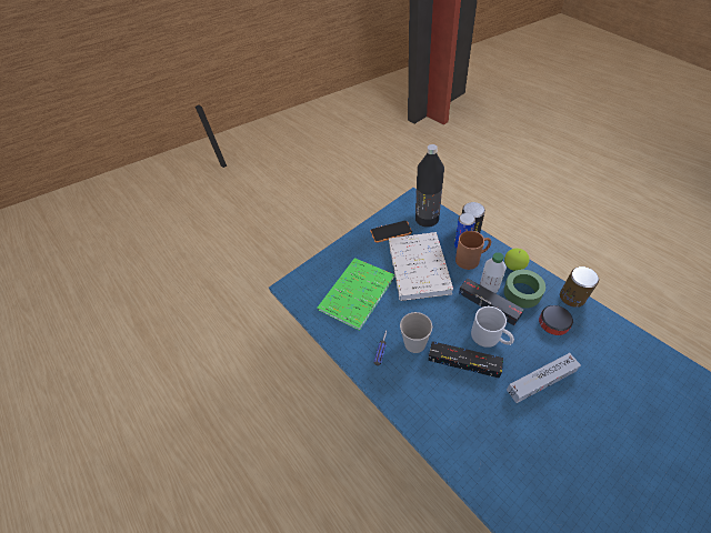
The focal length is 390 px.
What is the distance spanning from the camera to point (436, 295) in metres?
1.25

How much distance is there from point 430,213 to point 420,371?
0.56 meters

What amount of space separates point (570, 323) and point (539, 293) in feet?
0.38

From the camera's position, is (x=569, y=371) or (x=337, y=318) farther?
(x=337, y=318)

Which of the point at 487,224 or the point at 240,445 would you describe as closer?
the point at 240,445

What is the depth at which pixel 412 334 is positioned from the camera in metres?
1.17

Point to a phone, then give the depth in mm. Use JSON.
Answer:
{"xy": [391, 231], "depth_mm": 1431}

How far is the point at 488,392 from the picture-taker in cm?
105.0

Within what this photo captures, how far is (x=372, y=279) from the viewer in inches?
51.02

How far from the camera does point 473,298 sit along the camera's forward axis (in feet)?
3.97

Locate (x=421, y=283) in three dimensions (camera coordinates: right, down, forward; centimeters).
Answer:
(21.0, 5.5, 125.1)

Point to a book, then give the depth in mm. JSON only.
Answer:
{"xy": [356, 293], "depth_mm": 1266}

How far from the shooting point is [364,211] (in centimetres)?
242.9

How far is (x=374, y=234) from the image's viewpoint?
1428mm

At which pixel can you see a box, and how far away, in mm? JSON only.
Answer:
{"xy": [490, 299], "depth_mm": 1183}

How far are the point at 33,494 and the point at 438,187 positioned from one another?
6.523ft

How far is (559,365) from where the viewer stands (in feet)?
3.40

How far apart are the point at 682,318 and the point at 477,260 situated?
125.4 centimetres

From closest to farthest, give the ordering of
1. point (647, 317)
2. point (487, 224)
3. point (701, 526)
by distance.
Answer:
point (701, 526) → point (647, 317) → point (487, 224)

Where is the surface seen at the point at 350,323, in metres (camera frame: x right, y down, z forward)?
(-0.015, 0.174, 1.200)
